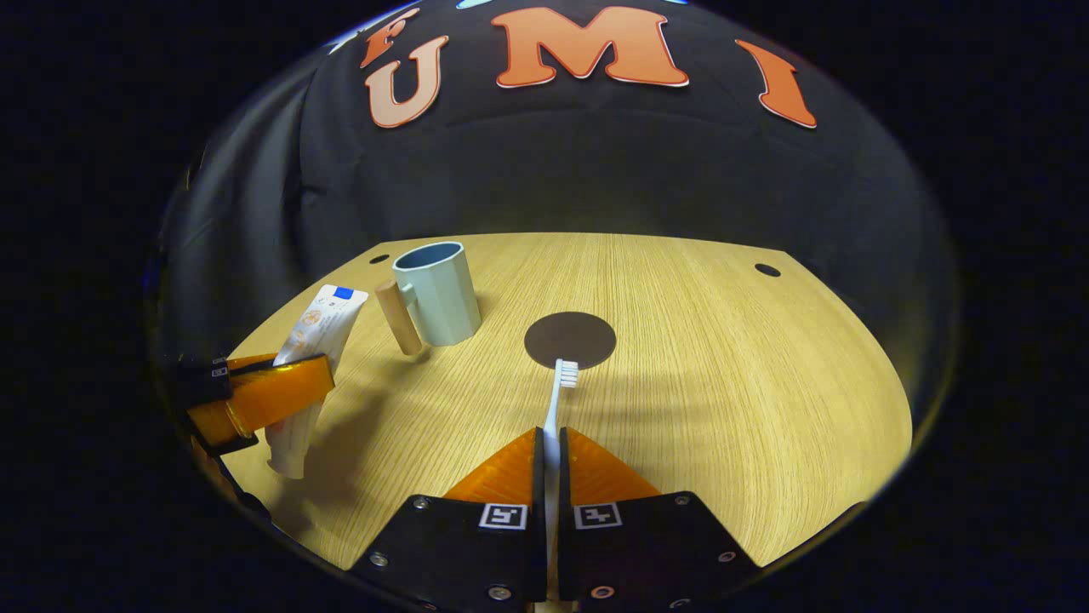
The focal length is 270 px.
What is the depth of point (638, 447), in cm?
16.3
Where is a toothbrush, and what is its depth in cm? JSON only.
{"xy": [565, 380], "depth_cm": 18.0}
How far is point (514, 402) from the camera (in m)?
0.21
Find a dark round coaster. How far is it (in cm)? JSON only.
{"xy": [573, 337], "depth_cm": 26.9}
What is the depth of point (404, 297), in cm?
21.7
